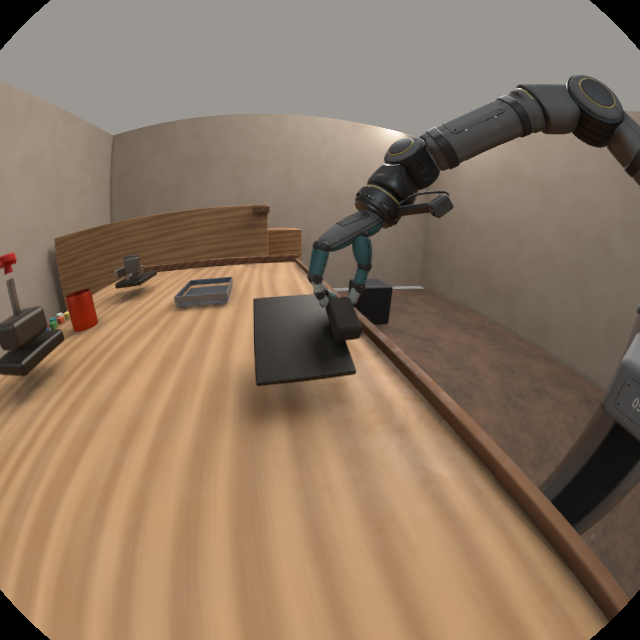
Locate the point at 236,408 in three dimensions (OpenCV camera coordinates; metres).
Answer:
(-0.095, 0.101, 0.265)

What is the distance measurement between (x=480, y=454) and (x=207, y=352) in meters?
0.397

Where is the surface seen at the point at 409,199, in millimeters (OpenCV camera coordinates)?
(112, -151, 278)

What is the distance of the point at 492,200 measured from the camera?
7.659 feet

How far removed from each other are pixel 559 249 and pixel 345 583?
2904 millimetres

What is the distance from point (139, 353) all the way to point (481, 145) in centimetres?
60.3

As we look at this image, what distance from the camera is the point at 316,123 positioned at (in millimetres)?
2736

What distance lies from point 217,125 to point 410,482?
3.796 meters

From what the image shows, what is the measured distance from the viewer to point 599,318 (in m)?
1.240

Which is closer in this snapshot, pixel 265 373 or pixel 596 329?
pixel 265 373

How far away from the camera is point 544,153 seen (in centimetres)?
143.4

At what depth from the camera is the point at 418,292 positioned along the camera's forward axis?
3.711 meters

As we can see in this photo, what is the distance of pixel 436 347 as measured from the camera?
2.047 meters

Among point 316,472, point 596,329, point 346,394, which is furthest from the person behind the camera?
point 596,329

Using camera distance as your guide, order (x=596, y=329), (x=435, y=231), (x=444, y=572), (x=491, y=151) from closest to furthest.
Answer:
(x=444, y=572)
(x=596, y=329)
(x=491, y=151)
(x=435, y=231)

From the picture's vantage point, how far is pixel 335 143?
114.65 inches

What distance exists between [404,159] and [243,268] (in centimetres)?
89.1

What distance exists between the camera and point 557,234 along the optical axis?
1.592 m

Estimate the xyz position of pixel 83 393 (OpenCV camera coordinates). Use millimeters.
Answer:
(-341, 106, 238)

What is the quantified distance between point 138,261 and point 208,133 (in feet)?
9.978

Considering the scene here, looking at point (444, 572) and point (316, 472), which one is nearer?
point (444, 572)

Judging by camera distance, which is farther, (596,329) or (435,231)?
(435,231)

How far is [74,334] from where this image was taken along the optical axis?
0.397 m
